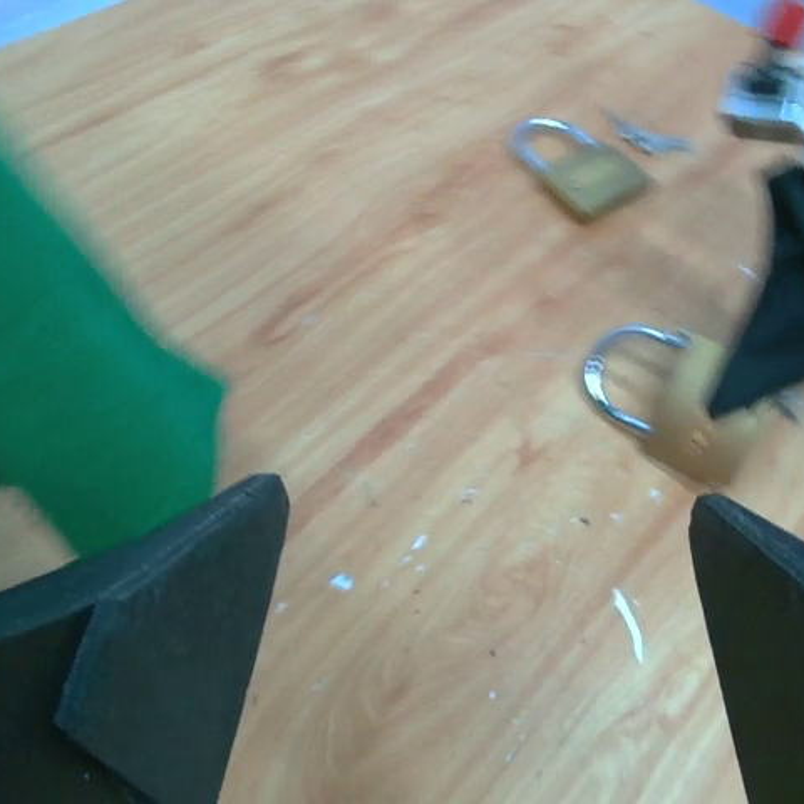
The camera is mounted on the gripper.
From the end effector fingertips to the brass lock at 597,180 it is 395 mm.
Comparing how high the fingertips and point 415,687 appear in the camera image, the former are higher.
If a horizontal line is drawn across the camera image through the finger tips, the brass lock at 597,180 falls above it.
